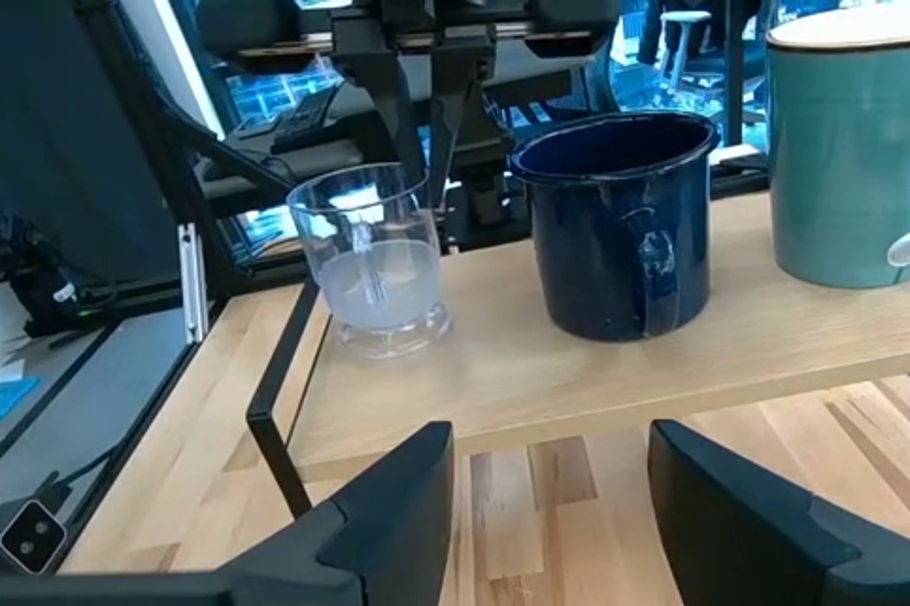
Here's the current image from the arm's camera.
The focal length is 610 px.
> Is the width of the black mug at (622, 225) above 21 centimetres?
No.
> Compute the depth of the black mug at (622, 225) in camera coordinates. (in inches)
Depth: 10.5 inches.
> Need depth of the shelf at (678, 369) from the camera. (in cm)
Looks like 28.6 centimetres.
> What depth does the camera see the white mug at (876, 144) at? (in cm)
Looks like 26.6 centimetres.
